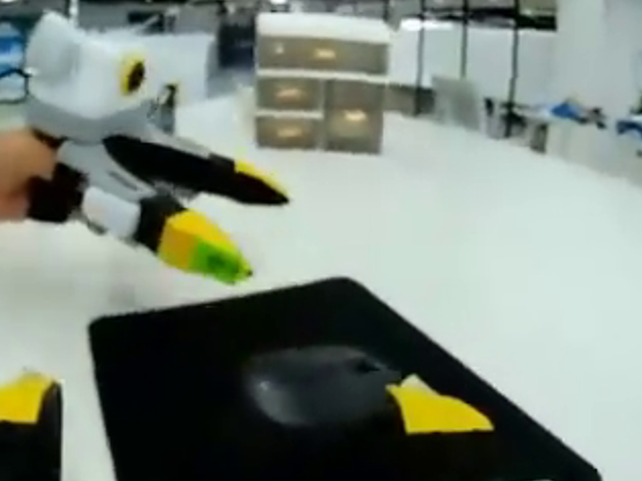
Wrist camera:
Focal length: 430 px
(1) What's the straight distance from the mouse at pixel (x=314, y=384) over to the point at (x=575, y=151) (centimetres)? Answer in JSON.
Solution: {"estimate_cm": 498.9}
(2) How far off is the mouse at pixel (x=314, y=384) from whoever took this picture (centimetres)? Answer in JSON.
Solution: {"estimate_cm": 19.4}
(3) I need to know: is the point at (x=268, y=371) over 30 centimeters from the camera? Answer in JSON.
Solution: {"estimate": false}
(4) Range to the point at (x=308, y=1) (centimetres)? Answer in JSON.
Solution: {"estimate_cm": 568.3}
